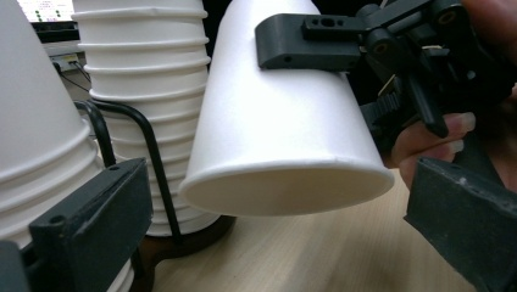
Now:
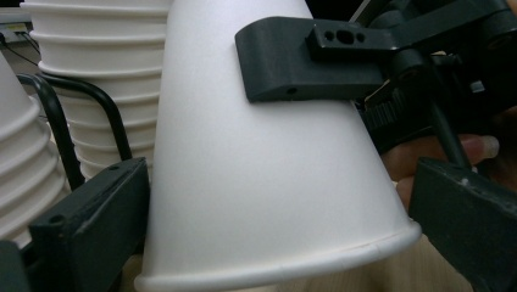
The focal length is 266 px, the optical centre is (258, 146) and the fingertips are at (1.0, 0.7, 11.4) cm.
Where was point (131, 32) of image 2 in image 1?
[163, 61]
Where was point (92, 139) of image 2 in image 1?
[131, 154]
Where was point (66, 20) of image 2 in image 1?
[112, 55]
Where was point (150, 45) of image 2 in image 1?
[179, 71]
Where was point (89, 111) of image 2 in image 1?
[129, 129]
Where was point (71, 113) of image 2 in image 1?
[114, 132]
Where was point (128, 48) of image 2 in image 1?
[161, 75]
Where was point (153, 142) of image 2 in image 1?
[187, 152]
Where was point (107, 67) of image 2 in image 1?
[144, 92]
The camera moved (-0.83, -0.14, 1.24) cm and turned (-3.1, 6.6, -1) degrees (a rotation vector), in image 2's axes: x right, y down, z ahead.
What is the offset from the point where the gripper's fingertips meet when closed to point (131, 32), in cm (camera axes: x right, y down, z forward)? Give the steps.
Same point in image 1: (163, 61)
Lens distortion: small
With the camera's turn undone = (163, 61) rotated by (3.1, -6.6, 1) degrees = (126, 38)
Disparity in y = 38 - 32 = 6 px, too small to triangulate
Depth by eye: about 13.6 cm
Right of the camera = (x - centre x) * depth / focal length = (131 - 258) * 13.6 / 266 = -6.5 cm
Down from the camera = (y - centre y) * depth / focal length = (32 - 146) * 13.6 / 266 = -5.8 cm
From the fingertips = (right, down, depth) - fingertips = (-6.5, -5.8, 13.6) - (1.0, 0.7, 11.4) = (-7.5, -6.5, 2.2) cm
Between the fingers? no
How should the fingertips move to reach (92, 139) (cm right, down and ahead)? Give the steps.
Same point in image 1: (131, 154)
Lens distortion: small
With the camera's turn undone = (131, 154) rotated by (3.1, -6.6, 1) degrees = (91, 137)
Disparity in y = 137 - 139 = -2 px, too small to triangulate
Depth by eye: about 15.6 cm
Right of the camera: about -9.9 cm
Down from the camera: about -0.4 cm
From the fingertips = (right, down, depth) - fingertips = (-9.9, -0.4, 15.6) - (1.0, 0.7, 11.4) = (-10.9, -1.1, 4.2) cm
Between the fingers? no
